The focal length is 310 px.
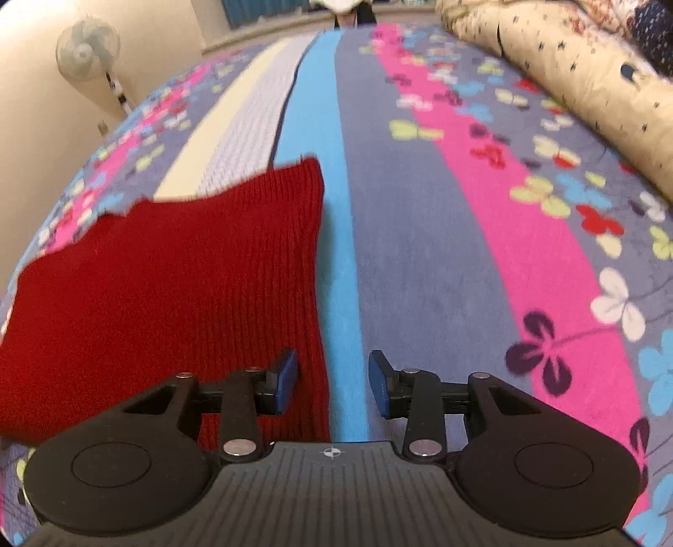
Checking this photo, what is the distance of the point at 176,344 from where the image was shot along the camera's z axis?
7.44 inches

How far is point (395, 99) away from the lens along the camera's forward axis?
0.493 m

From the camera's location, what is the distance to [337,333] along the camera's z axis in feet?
0.780

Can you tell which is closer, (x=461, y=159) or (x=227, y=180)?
(x=461, y=159)

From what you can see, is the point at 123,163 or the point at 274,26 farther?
the point at 274,26

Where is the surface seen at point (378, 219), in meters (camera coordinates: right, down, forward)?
(0.044, -0.063, 0.304)

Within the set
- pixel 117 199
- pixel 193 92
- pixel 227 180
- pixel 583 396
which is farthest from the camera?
pixel 193 92

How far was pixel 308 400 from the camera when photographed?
0.161 metres

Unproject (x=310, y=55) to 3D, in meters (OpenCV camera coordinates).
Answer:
(-0.075, -0.719, 0.807)

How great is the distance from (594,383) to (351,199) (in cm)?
29.3

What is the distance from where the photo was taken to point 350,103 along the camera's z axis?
0.500 meters

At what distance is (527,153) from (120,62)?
7.595ft

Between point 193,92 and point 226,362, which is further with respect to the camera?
point 193,92

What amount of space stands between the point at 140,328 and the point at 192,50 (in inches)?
82.71

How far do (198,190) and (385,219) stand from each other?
0.271 meters

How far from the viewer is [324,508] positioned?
42mm

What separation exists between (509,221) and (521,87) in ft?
1.655

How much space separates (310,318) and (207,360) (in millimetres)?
69

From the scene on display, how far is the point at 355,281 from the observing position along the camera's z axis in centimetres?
26.3

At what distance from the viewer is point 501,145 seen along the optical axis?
0.366 m

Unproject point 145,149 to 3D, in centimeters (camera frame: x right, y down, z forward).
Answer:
(-43.4, -30.8, 58.7)

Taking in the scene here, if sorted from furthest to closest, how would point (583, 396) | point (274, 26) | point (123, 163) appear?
point (274, 26) → point (123, 163) → point (583, 396)

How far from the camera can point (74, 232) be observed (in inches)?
17.45
